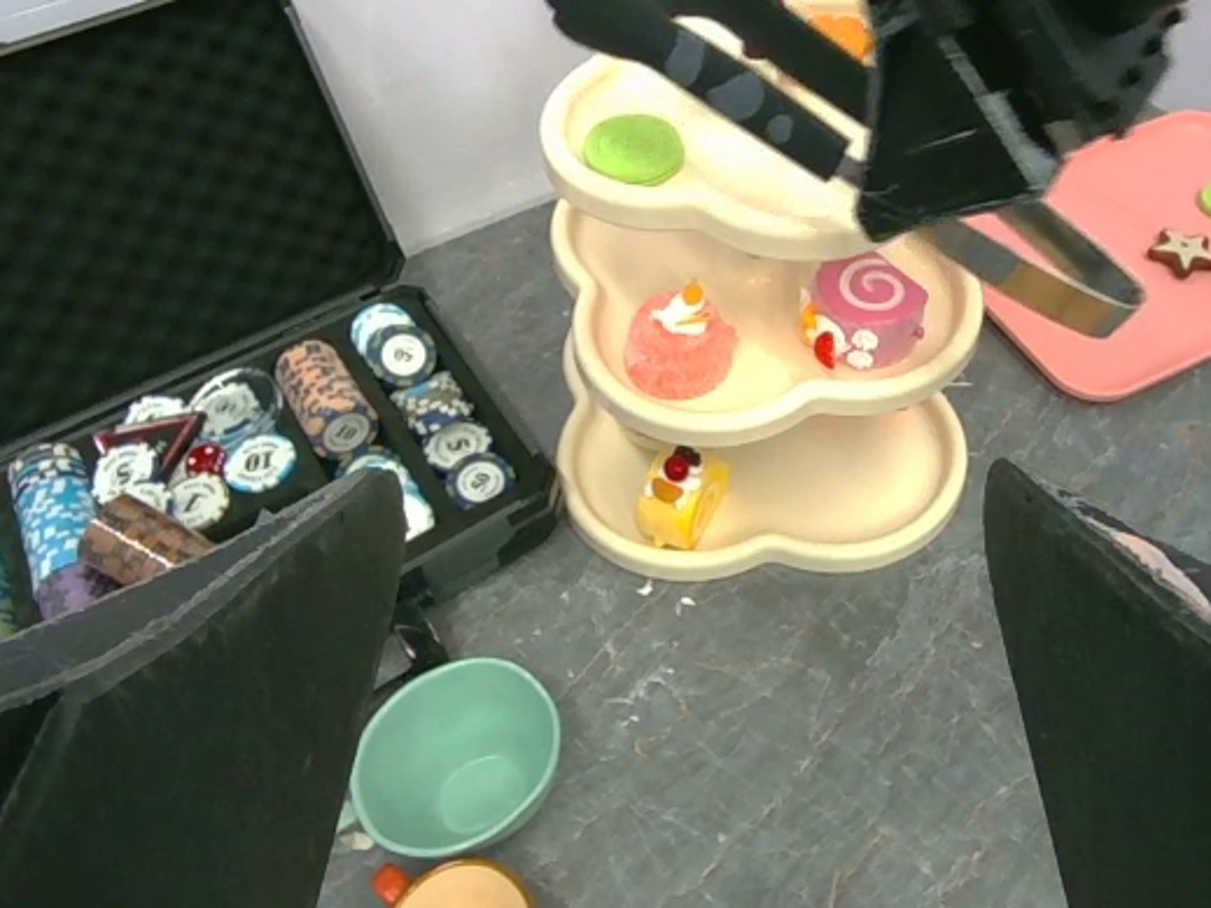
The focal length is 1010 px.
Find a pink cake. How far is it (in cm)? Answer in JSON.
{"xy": [682, 346], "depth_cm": 49.6}
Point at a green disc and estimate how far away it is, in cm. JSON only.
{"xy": [633, 152], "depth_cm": 44.5}
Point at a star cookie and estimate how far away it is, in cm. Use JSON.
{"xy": [1181, 246], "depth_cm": 73.0}
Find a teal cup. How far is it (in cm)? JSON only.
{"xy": [453, 752], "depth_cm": 50.0}
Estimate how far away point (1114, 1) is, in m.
0.251
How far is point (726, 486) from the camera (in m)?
0.600
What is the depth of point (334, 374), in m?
0.603
